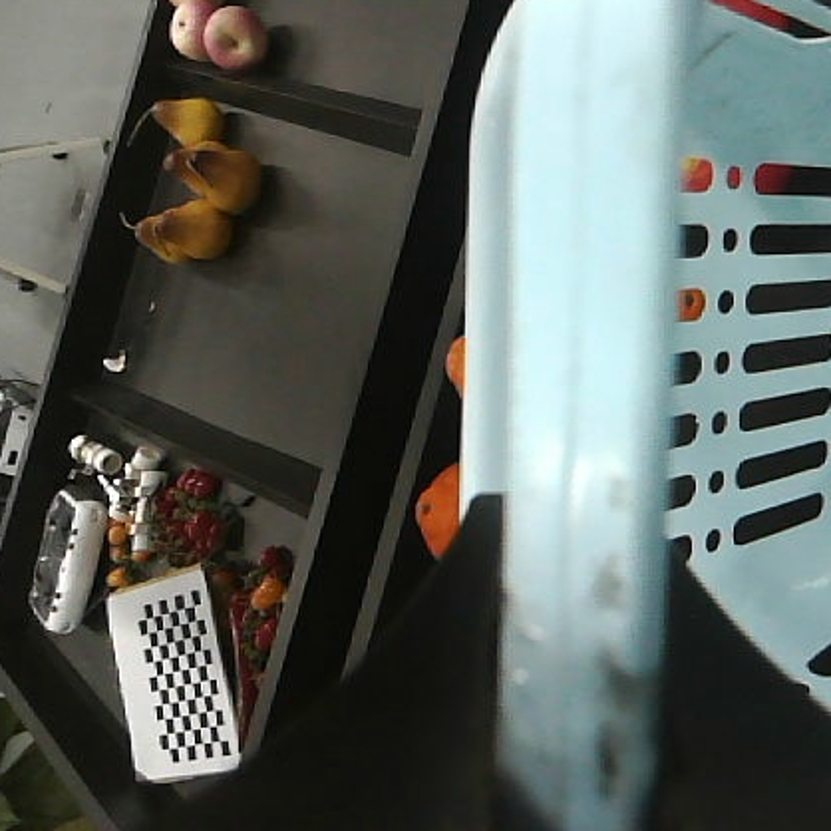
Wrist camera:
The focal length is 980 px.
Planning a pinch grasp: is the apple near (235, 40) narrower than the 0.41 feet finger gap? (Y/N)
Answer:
Y
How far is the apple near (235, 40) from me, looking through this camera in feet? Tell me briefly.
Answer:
Estimated at 4.0 feet.
